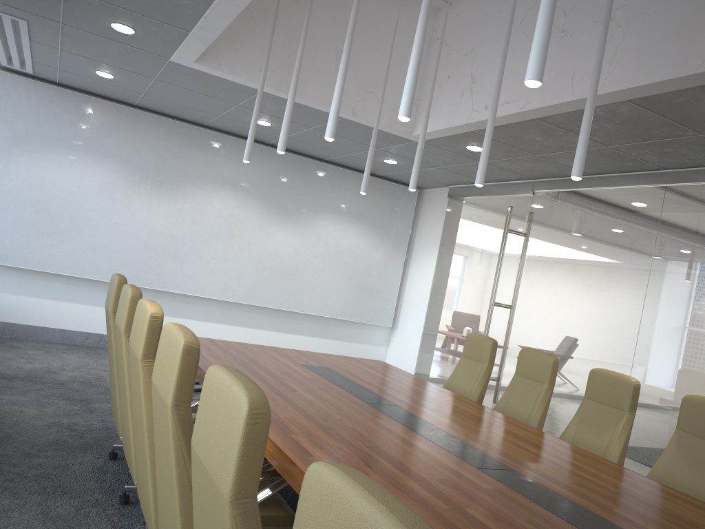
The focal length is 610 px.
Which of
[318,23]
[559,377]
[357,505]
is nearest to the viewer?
[357,505]

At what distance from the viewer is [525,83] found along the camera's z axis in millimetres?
2455

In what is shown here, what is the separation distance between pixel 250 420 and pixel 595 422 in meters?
3.88

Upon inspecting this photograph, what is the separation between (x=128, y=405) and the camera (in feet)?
11.8

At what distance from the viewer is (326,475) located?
3.49 ft

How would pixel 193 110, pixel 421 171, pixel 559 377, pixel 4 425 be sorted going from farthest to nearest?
pixel 421 171
pixel 193 110
pixel 559 377
pixel 4 425

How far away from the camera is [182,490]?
86.3 inches

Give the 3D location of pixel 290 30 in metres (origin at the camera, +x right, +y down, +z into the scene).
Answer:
(-0.65, -2.47, 6.45)

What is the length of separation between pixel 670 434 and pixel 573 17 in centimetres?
406

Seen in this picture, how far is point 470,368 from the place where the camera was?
6.07 metres

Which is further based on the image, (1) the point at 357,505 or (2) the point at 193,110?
(2) the point at 193,110

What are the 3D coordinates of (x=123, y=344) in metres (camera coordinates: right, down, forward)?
(-1.36, 0.47, 3.62)

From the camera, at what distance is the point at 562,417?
23.7 feet

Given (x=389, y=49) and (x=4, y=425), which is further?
(x=389, y=49)

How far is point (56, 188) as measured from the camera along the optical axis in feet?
27.1

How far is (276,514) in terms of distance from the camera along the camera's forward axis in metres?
3.16

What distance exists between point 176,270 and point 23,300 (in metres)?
2.06

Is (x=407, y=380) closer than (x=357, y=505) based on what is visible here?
No

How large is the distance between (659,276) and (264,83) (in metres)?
4.55

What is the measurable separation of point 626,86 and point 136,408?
4.01 metres

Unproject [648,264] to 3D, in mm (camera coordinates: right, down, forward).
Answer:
(3186, -4, 6578)

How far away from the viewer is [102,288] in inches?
346

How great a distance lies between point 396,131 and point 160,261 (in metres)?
4.06
